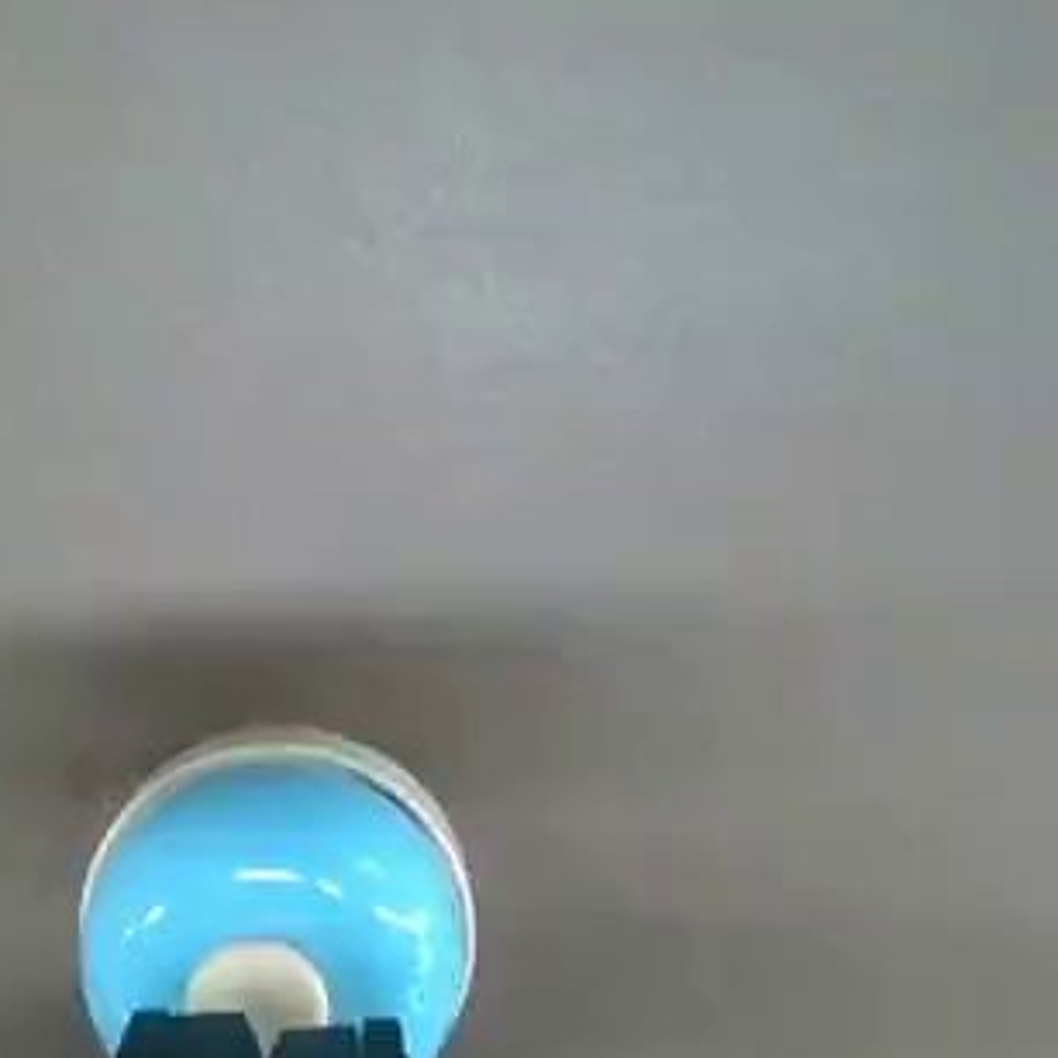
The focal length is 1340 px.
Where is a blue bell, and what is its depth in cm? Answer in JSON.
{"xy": [273, 897], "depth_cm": 18.9}
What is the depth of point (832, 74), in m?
0.201
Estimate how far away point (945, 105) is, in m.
0.201
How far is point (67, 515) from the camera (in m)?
0.212
